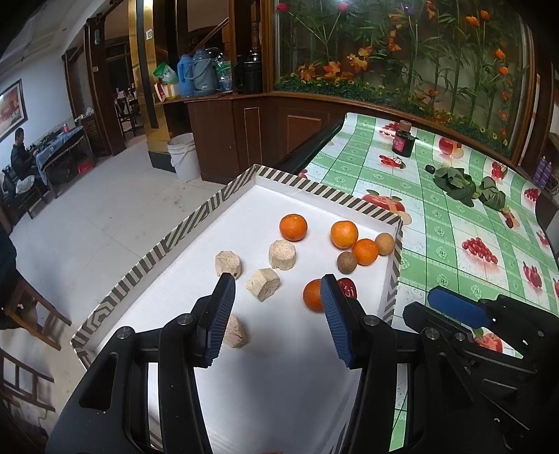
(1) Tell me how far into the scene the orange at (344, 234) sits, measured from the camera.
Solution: about 233 mm
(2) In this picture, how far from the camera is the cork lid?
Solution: about 431 mm
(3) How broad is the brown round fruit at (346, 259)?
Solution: about 23 mm
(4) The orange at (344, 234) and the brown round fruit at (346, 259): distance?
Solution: about 31 mm
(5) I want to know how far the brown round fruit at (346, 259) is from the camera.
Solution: about 216 mm
